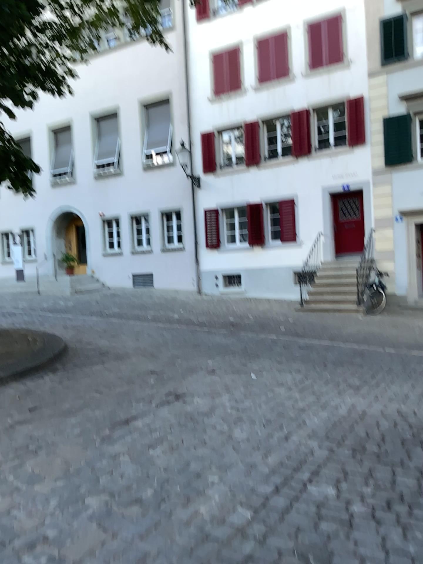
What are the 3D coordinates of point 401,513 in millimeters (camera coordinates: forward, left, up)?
(2535, -1027, -1282)

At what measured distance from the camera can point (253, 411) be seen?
4.29 metres

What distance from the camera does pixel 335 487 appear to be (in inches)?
112

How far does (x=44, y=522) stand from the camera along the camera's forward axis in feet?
7.84

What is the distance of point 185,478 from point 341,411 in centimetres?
198

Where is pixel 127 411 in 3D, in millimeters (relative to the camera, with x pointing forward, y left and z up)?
(4168, 735, -1208)

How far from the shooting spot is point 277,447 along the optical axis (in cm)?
347

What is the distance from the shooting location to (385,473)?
304 centimetres

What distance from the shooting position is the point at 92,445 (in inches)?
135

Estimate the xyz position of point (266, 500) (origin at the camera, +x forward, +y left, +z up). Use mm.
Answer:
(2662, -317, -1271)

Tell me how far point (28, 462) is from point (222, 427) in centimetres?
151

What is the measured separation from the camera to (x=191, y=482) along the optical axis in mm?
2852

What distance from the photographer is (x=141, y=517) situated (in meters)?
2.44

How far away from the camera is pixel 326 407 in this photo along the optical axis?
14.7 feet
